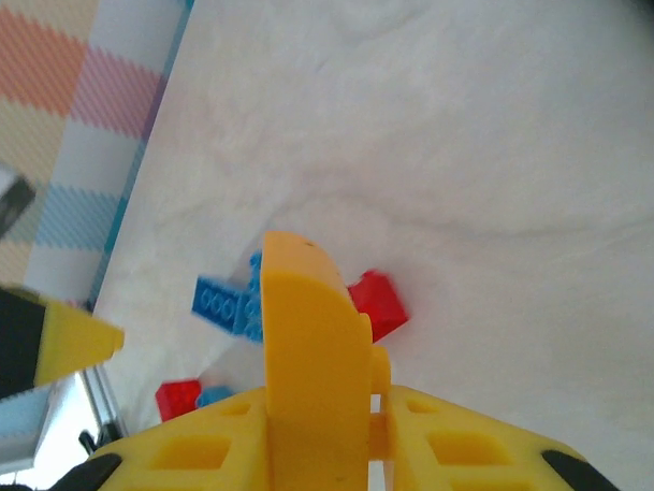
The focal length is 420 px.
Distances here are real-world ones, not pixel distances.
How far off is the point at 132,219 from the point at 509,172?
44.7cm

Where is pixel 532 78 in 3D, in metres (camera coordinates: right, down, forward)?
(0.096, -0.078, 0.197)

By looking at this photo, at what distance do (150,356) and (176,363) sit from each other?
0.057 meters

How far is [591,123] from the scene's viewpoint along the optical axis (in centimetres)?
17.8

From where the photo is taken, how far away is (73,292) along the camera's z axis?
2.005 ft

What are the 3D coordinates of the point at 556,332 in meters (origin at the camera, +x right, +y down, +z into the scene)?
(0.097, 0.037, 0.177)

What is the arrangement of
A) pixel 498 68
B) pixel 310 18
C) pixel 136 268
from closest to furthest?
pixel 498 68, pixel 310 18, pixel 136 268

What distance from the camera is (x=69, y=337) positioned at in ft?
0.617

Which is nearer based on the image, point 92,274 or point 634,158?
point 634,158

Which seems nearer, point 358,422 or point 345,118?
point 358,422

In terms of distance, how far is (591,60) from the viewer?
181 millimetres

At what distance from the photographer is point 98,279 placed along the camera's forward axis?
624 mm

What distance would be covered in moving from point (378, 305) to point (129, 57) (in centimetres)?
47.0

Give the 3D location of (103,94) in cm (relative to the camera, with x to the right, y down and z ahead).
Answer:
(-27.2, -18.4, 50.8)

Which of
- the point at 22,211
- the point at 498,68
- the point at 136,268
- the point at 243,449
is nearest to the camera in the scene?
the point at 243,449

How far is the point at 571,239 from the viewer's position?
0.582 ft

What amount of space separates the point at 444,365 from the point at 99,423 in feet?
1.574

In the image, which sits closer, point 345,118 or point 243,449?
point 243,449

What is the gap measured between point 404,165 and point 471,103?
0.048 m

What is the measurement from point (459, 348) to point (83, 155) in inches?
20.44

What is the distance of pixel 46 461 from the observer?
633mm

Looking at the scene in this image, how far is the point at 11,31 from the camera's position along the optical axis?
43.0 cm

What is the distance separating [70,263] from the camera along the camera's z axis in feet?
1.925
